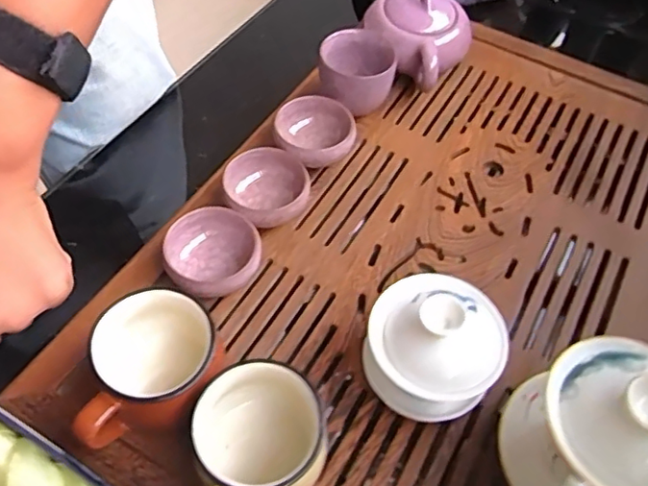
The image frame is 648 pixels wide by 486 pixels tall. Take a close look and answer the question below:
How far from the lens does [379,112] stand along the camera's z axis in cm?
52.7

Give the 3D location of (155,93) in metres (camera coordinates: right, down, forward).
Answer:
(-0.149, -0.132, 0.507)

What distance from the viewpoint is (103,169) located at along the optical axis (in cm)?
50.1

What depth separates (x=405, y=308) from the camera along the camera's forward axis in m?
0.349

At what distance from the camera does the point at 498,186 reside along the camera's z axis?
1.578ft

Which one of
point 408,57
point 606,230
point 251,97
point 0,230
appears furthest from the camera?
point 251,97

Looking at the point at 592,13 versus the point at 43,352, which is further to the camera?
the point at 592,13

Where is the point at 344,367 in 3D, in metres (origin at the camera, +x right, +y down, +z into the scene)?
(0.014, 0.083, 0.384)

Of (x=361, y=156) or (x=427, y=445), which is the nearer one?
(x=427, y=445)

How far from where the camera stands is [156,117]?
1.733 ft

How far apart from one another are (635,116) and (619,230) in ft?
0.480

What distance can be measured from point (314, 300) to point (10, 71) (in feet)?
0.796

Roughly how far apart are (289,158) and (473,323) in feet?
0.626

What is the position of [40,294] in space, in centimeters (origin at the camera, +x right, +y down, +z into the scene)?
(-12.7, 2.3, 25.8)

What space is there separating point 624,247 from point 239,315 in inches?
11.96

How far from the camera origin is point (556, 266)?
441 mm

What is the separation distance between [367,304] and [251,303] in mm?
83

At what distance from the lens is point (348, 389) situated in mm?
377

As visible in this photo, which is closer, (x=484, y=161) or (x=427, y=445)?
(x=427, y=445)

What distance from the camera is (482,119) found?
0.536m

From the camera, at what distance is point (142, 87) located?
489 millimetres

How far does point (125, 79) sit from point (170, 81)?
0.061m

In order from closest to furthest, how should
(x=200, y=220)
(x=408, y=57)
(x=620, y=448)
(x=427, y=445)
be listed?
(x=620, y=448), (x=427, y=445), (x=200, y=220), (x=408, y=57)
